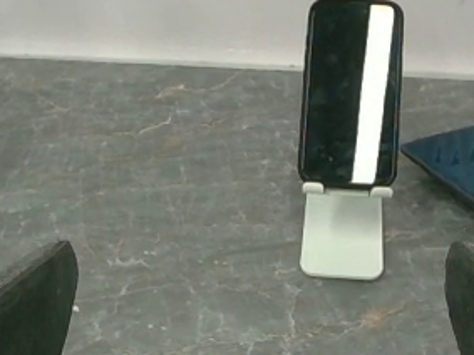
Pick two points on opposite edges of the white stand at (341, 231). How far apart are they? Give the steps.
True size ≈ 6.6 cm
Opposite edges: (304, 229), (382, 234)
Apparent size = √((382 − 304)² + (234 − 229)²) = 78 px
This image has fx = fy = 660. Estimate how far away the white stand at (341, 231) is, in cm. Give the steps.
Distance = focal length × true size ÷ apparent size = 660 × 6.6 ÷ 78 = 55.8 cm
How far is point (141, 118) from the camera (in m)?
0.691
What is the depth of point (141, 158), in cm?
64.1
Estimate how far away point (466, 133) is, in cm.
60.8
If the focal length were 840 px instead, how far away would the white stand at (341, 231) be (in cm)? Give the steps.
Distance = focal length × true size ÷ apparent size = 840 × 6.6 ÷ 78 = 71.1 cm
